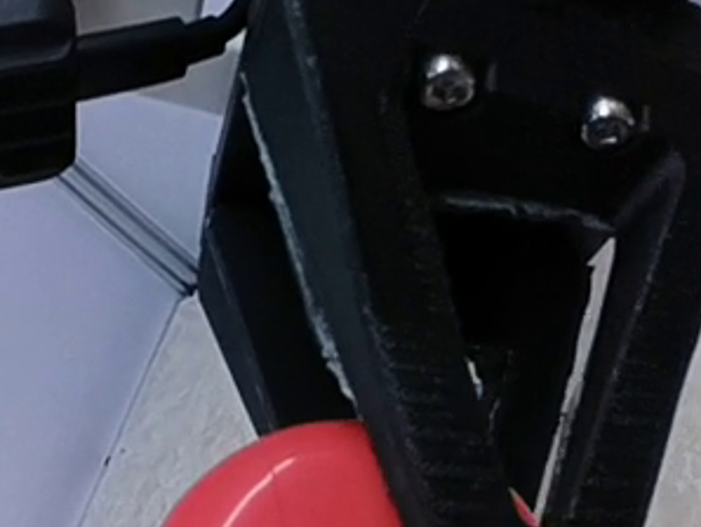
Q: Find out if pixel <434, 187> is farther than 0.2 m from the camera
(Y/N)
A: N
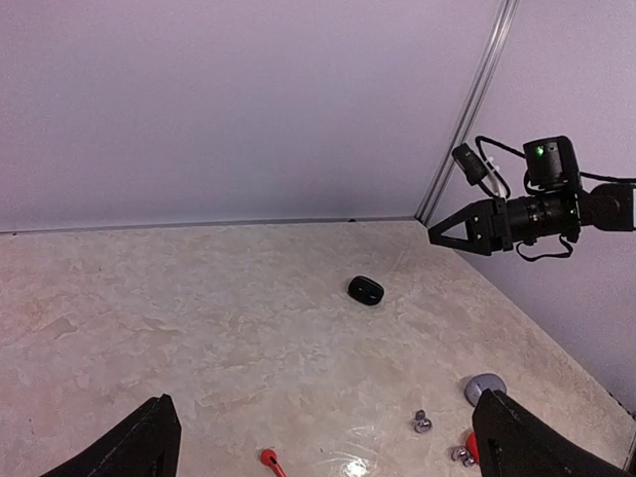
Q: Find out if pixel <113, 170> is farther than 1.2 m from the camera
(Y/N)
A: N
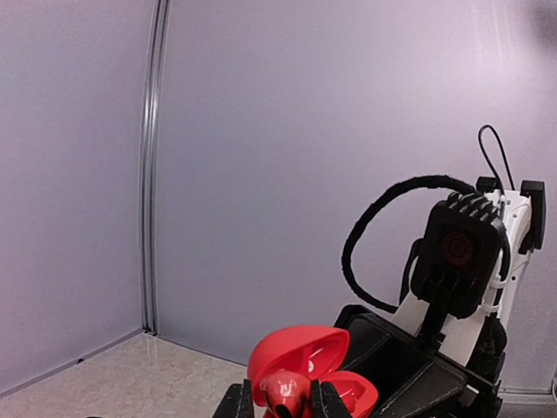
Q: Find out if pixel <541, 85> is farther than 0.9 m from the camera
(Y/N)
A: N
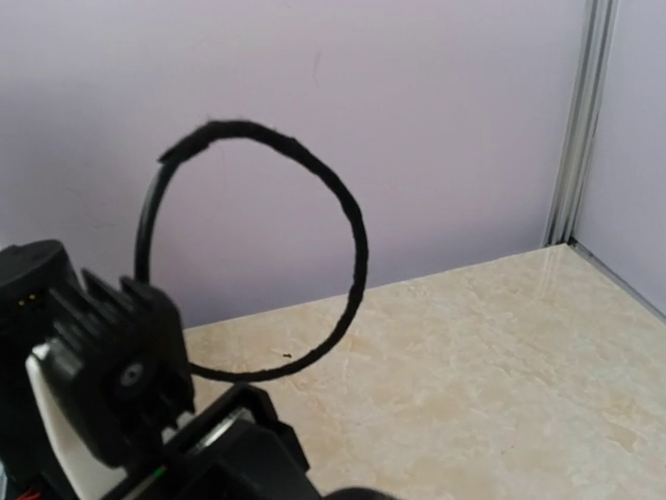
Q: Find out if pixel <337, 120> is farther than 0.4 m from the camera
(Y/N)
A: Y
